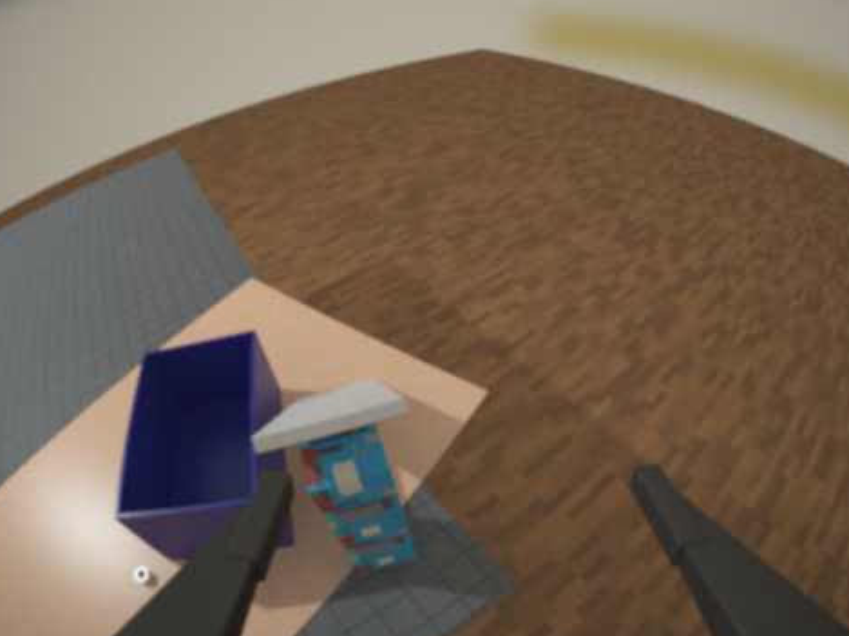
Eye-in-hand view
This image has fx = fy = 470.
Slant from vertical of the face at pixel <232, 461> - 90 deg
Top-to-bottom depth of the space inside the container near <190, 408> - 8 centimeters
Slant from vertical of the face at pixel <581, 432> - 90 deg
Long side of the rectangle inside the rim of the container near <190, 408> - 16 centimeters
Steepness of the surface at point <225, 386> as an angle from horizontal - 90 deg
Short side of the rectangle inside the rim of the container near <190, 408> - 11 centimeters
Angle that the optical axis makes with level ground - 43 deg
